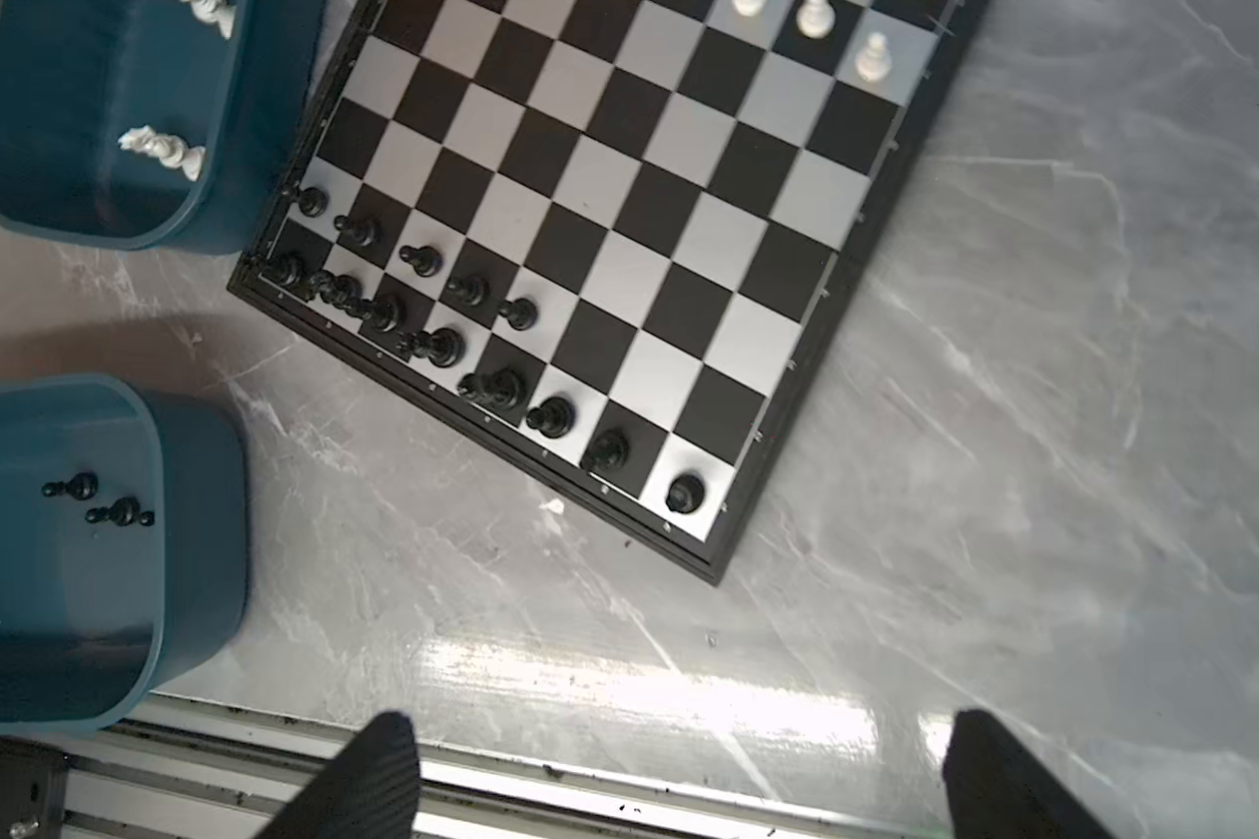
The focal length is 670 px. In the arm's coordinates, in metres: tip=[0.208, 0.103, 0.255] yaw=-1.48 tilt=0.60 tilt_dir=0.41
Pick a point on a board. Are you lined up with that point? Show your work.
Board: at (645, 158)
Where the gripper would land if it went straight down: (776, 519)
Error right in the picture ≈ -0.062 m
Error up in the picture ≈ 0.169 m
Picture right, in the arm's axes = (cos(yaw), sin(yaw)) = (cos(-1.48), sin(-1.48)) = (0.091, -0.996)
Picture up, in the arm's axes = (-sin(yaw), cos(yaw)) = (0.996, 0.091)
Move = error right · picture right + error up · picture up = -0.062 · (0.091, -0.996) + 0.169 · (0.996, 0.091) = (0.163, 0.077) m
New position = tip + move = (0.208, 0.103) + (0.163, 0.077) = (0.371, 0.180) m
Distance to move = √(0.163² + 0.077²) = 0.180 m
Lined up (within 0.02 m)? 0.180 ≥ 0.02, so no
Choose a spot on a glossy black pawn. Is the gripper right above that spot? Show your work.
Glossy black pawn: at (552, 416)
Where the gripper would land if it went straight down: (776, 519)
Error right in the picture ≈ -0.103 m
Error up in the picture ≈ 0.048 m
Picture right, in the arm's axes = (cos(yaw), sin(yaw)) = (cos(-1.48), sin(-1.48)) = (0.091, -0.996)
Picture up, in the arm's axes = (-sin(yaw), cos(yaw)) = (0.996, 0.091)
Move = error right · picture right + error up · picture up = -0.103 · (0.091, -0.996) + 0.048 · (0.996, 0.091) = (0.038, 0.107) m
New position = tip + move = (0.208, 0.103) + (0.038, 0.107) = (0.246, 0.210) m
Distance to move = √(0.038² + 0.107²) = 0.114 m
Lined up (within 0.02 m)? 0.114 ≥ 0.02, so no
